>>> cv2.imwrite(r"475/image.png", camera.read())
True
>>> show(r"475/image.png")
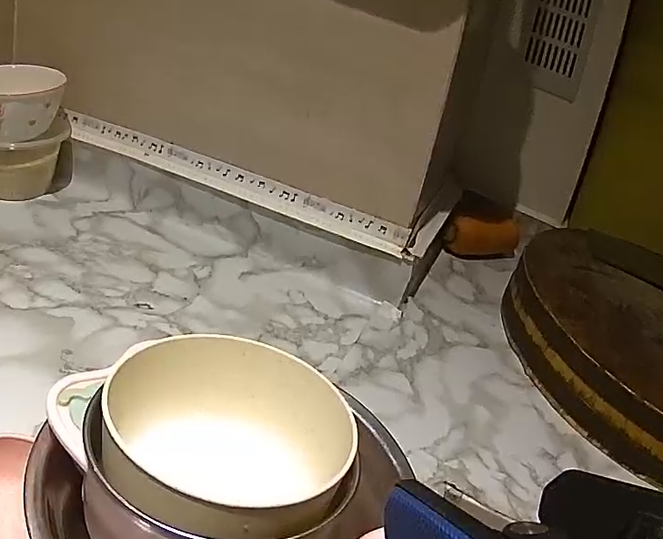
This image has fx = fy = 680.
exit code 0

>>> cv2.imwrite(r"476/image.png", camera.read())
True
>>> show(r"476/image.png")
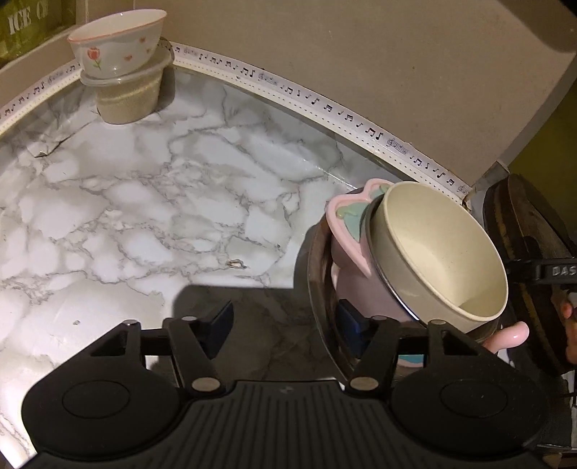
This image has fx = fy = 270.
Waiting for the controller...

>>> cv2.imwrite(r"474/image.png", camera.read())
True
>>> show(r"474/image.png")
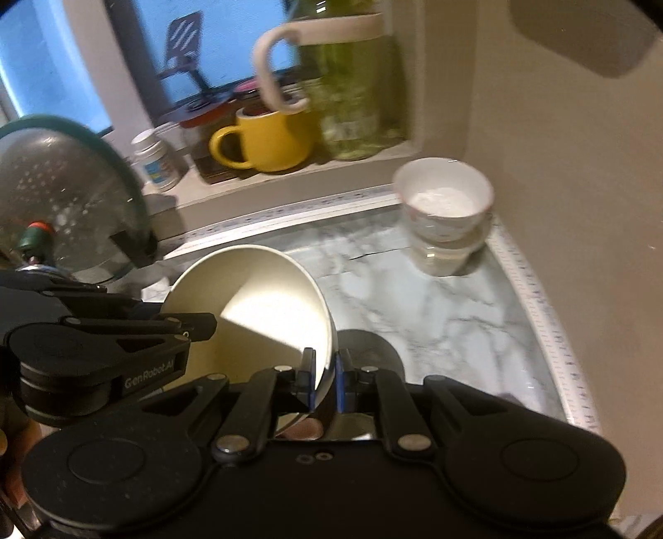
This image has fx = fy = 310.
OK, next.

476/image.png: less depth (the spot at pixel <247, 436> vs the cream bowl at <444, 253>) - the spot at pixel <247, 436>
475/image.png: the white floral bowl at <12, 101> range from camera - 58 centimetres
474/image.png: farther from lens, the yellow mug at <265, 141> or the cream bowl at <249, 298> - the yellow mug
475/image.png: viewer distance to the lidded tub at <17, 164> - 63 centimetres
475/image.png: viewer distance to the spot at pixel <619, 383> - 52 centimetres
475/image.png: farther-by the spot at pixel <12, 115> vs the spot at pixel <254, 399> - 26 centimetres
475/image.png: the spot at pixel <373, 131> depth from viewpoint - 60 centimetres
